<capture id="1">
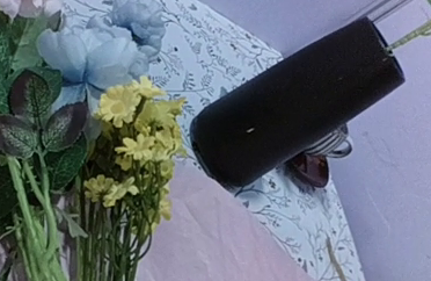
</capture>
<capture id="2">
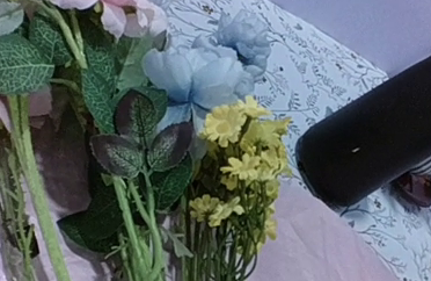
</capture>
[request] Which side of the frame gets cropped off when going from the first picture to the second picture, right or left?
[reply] right
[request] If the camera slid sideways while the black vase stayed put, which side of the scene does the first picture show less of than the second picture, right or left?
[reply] left
